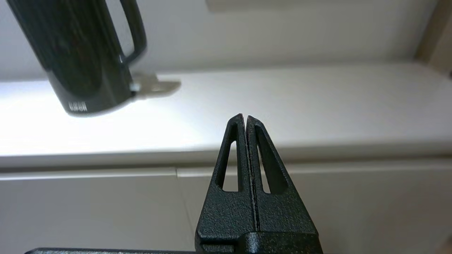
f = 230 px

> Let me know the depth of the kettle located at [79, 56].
14.5 in.
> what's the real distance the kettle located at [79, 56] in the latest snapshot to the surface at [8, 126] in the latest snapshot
7.0 in.
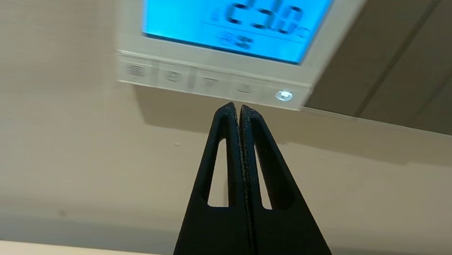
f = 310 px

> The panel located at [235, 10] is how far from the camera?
4.5 in.
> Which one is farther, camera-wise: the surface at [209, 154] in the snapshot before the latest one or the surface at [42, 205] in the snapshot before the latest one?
The surface at [42, 205] in the snapshot before the latest one.
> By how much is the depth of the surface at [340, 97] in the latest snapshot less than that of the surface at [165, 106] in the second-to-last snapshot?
10.2 in.
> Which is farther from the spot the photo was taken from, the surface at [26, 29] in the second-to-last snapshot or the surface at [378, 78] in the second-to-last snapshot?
The surface at [378, 78] in the second-to-last snapshot.
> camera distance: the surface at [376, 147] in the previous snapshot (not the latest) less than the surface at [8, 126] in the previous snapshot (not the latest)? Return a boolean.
True
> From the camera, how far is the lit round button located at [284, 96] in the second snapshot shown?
5.6 in.
